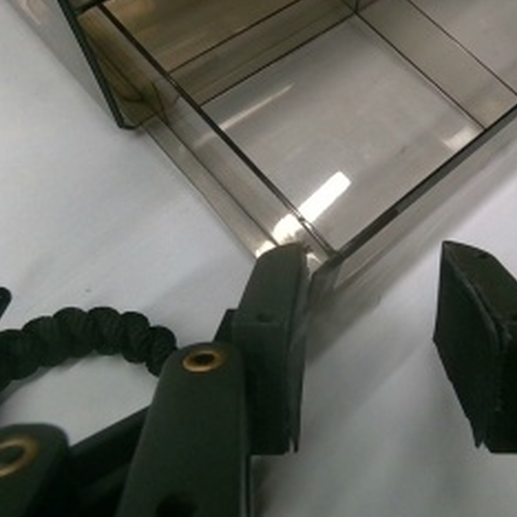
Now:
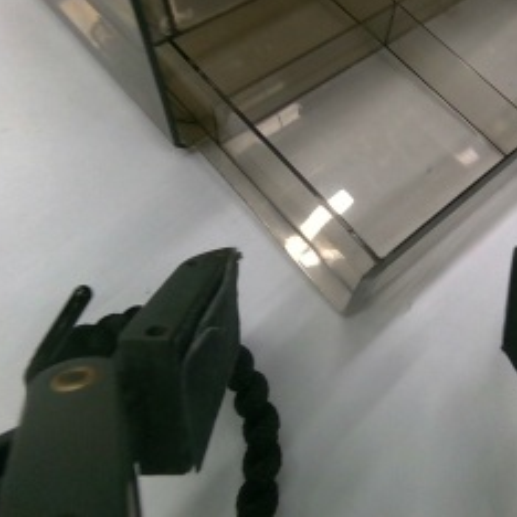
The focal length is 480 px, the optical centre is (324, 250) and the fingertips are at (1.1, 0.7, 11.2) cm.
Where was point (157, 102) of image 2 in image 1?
[92, 77]
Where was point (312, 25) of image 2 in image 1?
out of view
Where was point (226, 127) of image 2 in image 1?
[175, 106]
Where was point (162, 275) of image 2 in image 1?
[105, 271]
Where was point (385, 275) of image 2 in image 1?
[346, 267]
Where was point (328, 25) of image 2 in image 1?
out of view
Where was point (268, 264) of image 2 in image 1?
[224, 256]
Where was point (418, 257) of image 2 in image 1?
[390, 245]
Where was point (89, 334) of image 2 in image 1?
[13, 340]
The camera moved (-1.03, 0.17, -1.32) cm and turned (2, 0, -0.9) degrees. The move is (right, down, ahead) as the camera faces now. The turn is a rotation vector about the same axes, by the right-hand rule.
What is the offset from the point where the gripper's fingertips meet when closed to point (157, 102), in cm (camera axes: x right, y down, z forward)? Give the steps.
Match in image 1: (92, 77)
Lens distortion: small
Corrected for the turn = (92, 77) rotated by (-2, 0, 0.9) degrees = (97, 92)
Parallax in x = 97 - 157 = -60 px
Pixels from centre = 97 - 324 = -227 px
Depth = (focal length * move right - pixels from centre * move ahead) / parallax = (480 * (-1.03) - (-227) * (-1.32)) / (-60) = (-494.4 - 299.64) / (-60) = -794.04 / (-60) = 13.2 cm
Right of the camera = (x - centre x) * depth / focal length = (157 - 324) * 13.2 / 480 = -4.6 cm
Down from the camera = (y - centre y) * depth / focal length = (102 - 250) * 13.2 / 480 = -4.1 cm
From the fingertips = (right, down, depth) - fingertips = (-4.6, -4.1, 13.2) - (1.1, 0.7, 11.2) = (-5.7, -4.8, 2.0) cm
If I closed now, would that point be between the fingertips? no
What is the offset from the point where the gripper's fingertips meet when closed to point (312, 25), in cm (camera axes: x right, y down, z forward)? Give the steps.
Match in image 1: out of view, so can't triangulate
Depth ~ 15.5 cm
Right of the camera = (x - centre x) * depth / focal length = (312 - 324) * 15.5 / 480 = -0.4 cm
Down from the camera = (y - centre y) * depth / focal length = (25 - 250) * 15.5 / 480 = -7.3 cm
From the fingertips = (right, down, depth) - fingertips = (-0.4, -7.3, 15.5) - (1.1, 0.7, 11.2) = (-1.5, -8.0, 4.3) cm
If I closed now, would that point be between the fingertips? no
